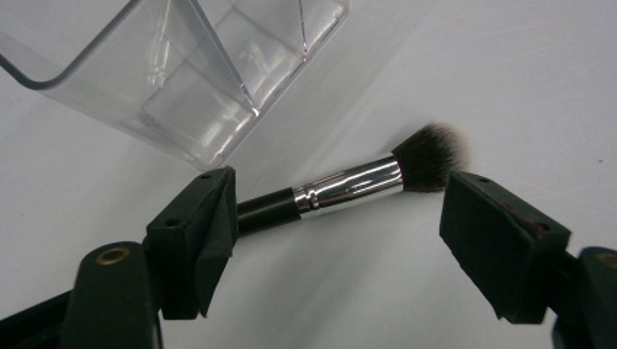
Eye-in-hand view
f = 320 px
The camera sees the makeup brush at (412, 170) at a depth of 5.8 inches.
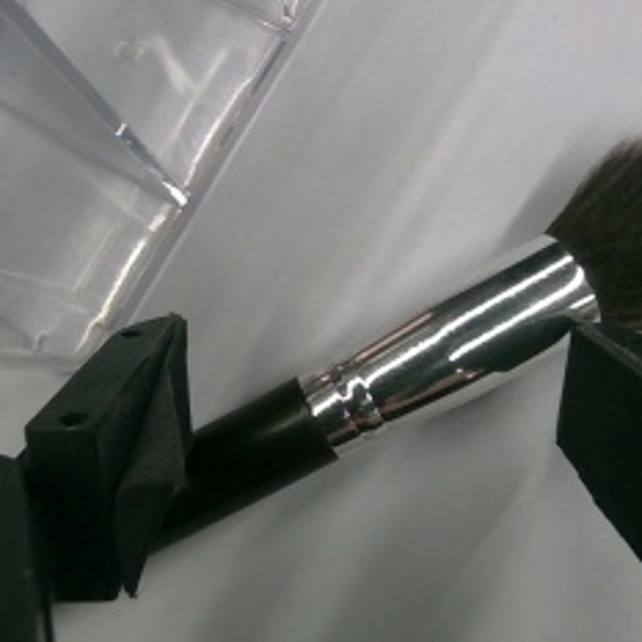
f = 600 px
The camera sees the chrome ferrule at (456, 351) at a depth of 4.0 inches.
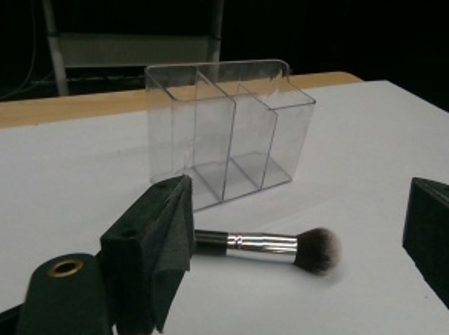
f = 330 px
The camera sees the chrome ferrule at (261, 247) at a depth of 9.4 inches.
